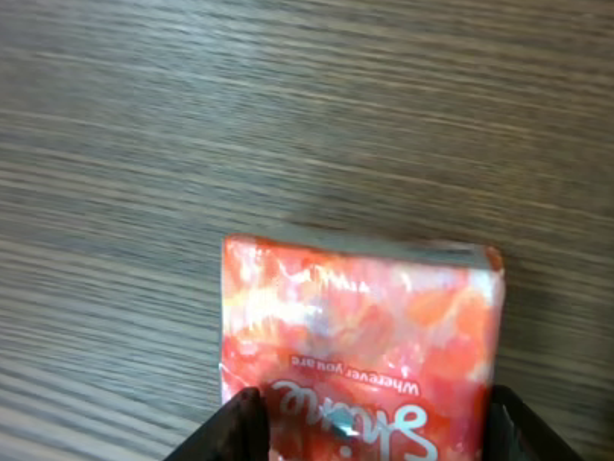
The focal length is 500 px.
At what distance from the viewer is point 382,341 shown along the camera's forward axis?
0.084 m

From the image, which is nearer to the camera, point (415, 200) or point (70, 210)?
point (415, 200)

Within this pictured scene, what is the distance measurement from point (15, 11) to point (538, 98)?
0.127 m

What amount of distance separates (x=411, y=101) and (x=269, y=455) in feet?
0.257

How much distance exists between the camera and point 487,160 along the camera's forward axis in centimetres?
10.3

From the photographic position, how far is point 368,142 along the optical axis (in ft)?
0.363

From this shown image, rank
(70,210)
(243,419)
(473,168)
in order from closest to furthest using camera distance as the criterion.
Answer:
1. (243,419)
2. (473,168)
3. (70,210)

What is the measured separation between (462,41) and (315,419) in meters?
0.082

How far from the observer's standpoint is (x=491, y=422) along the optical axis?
0.276 feet

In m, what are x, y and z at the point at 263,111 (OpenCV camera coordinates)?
(-0.010, -0.027, 0.117)

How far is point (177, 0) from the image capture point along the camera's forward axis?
4.72 inches

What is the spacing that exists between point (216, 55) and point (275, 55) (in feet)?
0.047

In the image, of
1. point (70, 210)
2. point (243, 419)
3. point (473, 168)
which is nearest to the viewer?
point (243, 419)

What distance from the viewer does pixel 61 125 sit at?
134 millimetres

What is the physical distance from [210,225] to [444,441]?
7.4cm

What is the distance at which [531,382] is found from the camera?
107mm

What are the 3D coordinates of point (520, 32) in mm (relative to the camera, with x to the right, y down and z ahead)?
(44, -41, 98)

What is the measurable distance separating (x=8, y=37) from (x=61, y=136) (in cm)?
2.7

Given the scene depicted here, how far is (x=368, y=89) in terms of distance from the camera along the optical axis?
0.358ft

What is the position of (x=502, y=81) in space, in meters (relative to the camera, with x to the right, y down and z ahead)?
(0.041, -0.032, 0.100)

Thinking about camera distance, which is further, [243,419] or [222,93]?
[222,93]

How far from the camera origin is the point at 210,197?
124 millimetres

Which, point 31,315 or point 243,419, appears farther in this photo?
point 31,315
